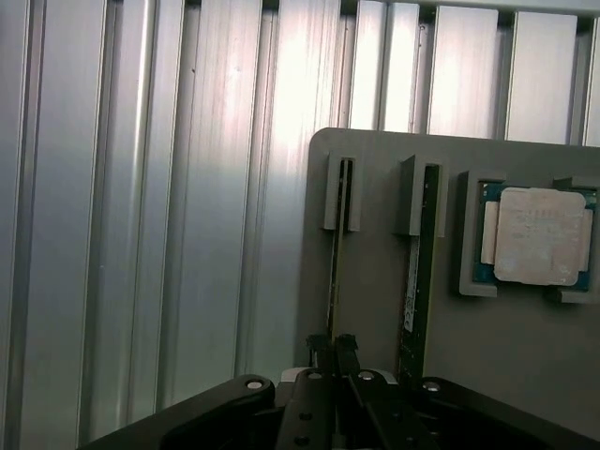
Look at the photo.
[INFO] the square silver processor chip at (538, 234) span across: 4 cm
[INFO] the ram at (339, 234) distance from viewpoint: 17 cm
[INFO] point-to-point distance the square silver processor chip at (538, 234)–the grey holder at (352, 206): 9 cm
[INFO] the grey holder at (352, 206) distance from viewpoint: 17 cm
